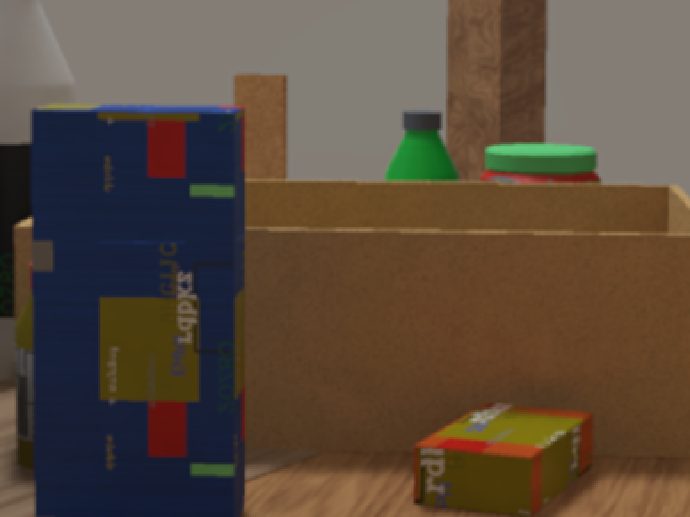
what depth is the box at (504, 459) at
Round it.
Roughly 93 centimetres.

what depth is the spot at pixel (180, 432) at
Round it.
Roughly 90 centimetres.

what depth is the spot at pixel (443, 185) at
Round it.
Roughly 129 centimetres.

